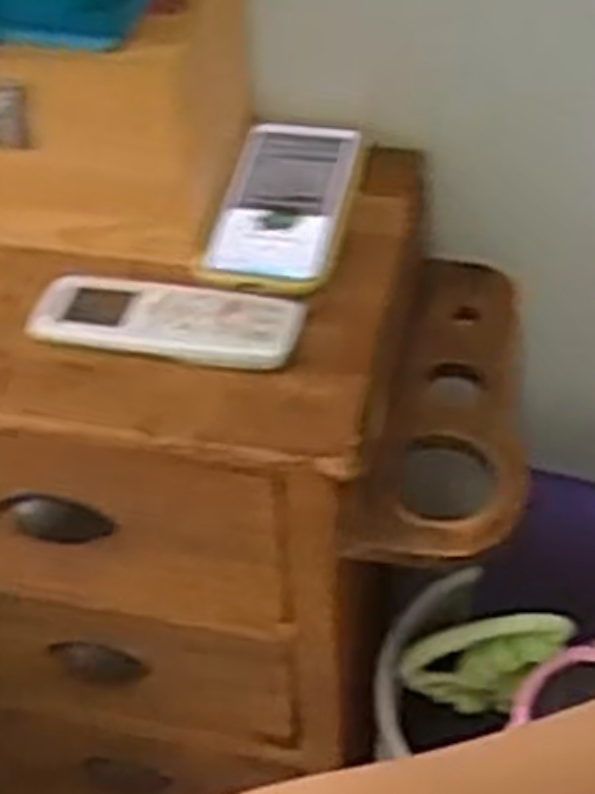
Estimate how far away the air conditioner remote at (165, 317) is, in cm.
76.2
